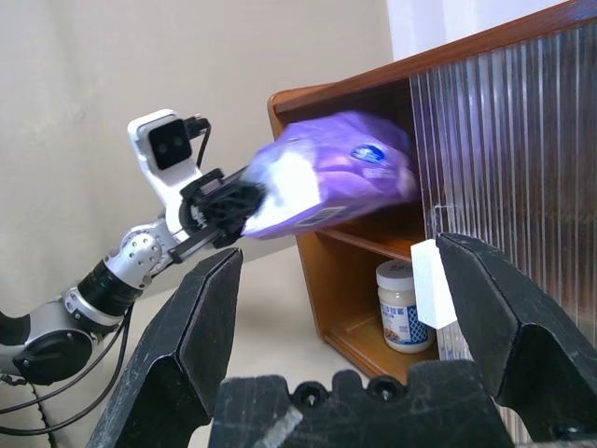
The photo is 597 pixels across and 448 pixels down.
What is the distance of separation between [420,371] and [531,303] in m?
0.028

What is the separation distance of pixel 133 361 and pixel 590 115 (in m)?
0.211

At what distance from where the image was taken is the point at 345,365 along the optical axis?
444 millimetres

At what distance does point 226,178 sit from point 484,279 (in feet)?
0.826

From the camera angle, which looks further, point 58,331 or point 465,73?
point 58,331

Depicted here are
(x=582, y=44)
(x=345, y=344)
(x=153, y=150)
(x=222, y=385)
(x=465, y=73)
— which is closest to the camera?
(x=222, y=385)

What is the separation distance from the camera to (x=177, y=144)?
325 millimetres

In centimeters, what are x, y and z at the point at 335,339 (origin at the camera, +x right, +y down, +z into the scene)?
(5.2, 14.7, 46.5)

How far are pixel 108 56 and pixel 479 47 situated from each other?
0.758m

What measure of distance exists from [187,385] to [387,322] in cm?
36.6

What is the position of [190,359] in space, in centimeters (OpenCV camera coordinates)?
(-2.0, 2.6, 7.1)

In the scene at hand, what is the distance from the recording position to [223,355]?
89mm

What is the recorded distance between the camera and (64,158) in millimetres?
734

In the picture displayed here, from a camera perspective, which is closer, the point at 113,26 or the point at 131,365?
the point at 131,365

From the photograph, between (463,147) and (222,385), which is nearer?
(222,385)

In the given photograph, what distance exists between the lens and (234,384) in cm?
6.1

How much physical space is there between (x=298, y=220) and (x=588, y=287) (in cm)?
17.1

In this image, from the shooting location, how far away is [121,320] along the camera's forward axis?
390mm

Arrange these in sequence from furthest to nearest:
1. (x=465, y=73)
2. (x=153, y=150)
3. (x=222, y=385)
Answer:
1. (x=153, y=150)
2. (x=465, y=73)
3. (x=222, y=385)

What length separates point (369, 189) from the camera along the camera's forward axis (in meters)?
0.273

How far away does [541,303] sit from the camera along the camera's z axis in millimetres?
70

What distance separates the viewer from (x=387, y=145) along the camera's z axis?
289 millimetres

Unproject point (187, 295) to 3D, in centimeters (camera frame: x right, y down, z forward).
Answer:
(-2.4, 1.6, 8.2)
